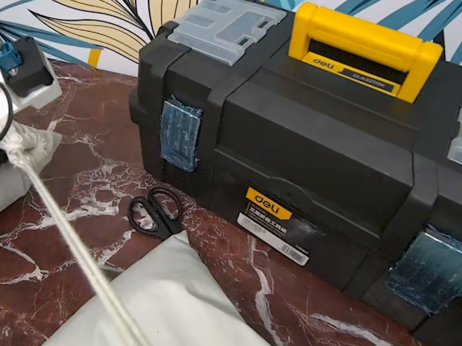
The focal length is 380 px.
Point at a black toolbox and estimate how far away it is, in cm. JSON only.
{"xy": [429, 199], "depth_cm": 29.0}
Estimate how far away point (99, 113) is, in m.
0.608
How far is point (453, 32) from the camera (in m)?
0.519
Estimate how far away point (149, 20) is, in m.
0.618
